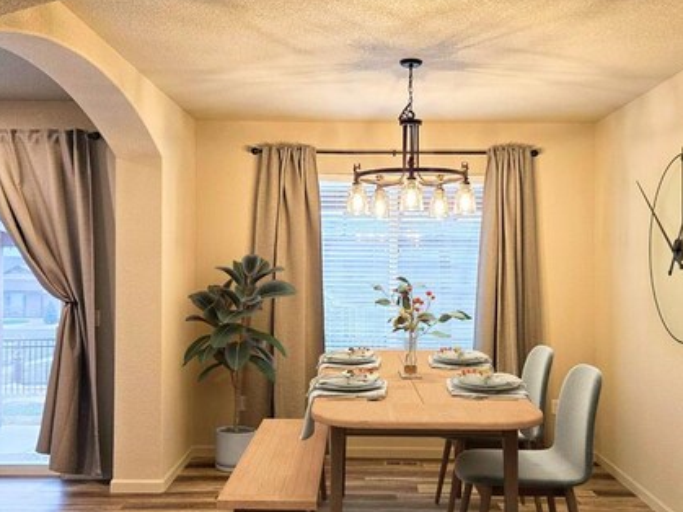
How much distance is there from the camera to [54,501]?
4164 millimetres

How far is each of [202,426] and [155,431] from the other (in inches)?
33.1

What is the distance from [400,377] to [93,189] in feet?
8.06

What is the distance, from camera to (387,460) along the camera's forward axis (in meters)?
4.94

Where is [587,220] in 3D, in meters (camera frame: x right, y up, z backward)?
(1.81, 0.26, -4.93)

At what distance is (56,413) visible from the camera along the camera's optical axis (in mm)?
4545

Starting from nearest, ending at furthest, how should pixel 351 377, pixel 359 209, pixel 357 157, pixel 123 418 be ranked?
pixel 351 377 < pixel 359 209 < pixel 123 418 < pixel 357 157

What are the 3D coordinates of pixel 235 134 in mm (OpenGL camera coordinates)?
(-770, 890, -5086)

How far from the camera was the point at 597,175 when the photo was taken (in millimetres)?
4875

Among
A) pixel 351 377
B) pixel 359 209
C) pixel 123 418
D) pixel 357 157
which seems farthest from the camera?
pixel 357 157

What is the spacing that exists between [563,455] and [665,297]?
1208 mm

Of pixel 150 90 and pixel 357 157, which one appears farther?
pixel 357 157

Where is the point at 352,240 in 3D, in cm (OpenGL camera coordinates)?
(9, 12, -517)

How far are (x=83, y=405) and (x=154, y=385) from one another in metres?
0.66

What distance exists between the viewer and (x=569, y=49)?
3244 millimetres

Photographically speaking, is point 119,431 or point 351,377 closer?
point 351,377

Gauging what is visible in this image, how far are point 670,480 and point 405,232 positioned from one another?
8.06 feet

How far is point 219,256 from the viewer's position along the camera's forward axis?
5121 mm

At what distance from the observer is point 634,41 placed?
10.1ft

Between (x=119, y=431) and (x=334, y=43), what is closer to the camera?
(x=334, y=43)

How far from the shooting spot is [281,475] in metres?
2.95

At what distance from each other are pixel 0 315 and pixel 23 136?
121cm

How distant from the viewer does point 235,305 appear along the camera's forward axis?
15.4ft
